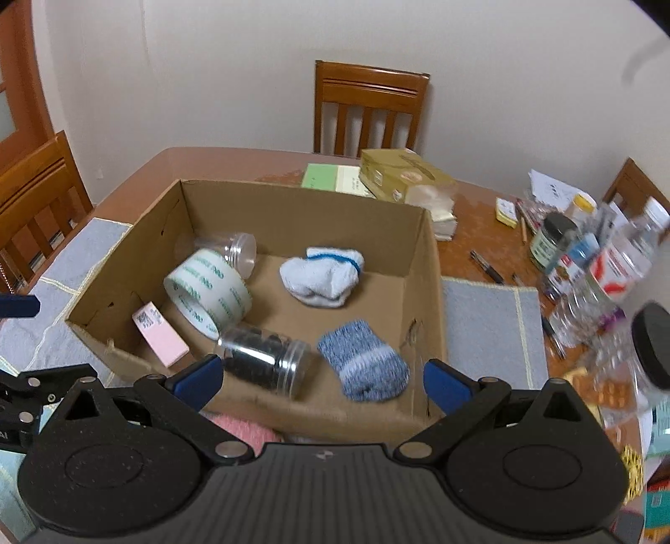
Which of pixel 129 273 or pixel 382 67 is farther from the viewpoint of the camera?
pixel 382 67

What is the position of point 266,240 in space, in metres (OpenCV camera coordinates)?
(-0.073, -0.056, 0.368)

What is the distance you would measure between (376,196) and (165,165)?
45.4 cm

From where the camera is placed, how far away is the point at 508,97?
2.590 feet

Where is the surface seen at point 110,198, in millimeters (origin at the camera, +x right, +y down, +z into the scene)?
(-429, -177, 490)

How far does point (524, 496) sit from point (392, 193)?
0.402 m

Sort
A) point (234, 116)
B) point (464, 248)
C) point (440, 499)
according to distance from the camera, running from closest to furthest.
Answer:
point (440, 499), point (464, 248), point (234, 116)

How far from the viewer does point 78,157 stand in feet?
4.363

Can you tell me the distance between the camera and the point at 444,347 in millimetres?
192

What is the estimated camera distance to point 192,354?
0.289m

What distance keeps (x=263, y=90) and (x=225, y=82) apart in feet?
0.539

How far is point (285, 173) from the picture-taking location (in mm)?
536

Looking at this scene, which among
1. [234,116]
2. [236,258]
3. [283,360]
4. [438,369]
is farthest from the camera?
[234,116]

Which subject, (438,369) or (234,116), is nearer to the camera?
(438,369)

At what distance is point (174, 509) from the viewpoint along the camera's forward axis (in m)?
0.037

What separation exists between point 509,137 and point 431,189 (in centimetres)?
84.5

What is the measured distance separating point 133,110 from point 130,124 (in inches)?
3.35

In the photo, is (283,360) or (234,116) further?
(234,116)

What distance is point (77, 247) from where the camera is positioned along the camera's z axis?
39.2cm

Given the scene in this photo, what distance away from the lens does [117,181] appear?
143.8cm

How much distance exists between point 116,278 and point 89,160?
1.802 metres

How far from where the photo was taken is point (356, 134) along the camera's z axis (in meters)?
1.017

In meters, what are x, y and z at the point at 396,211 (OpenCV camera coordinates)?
(0.070, -0.077, 0.303)
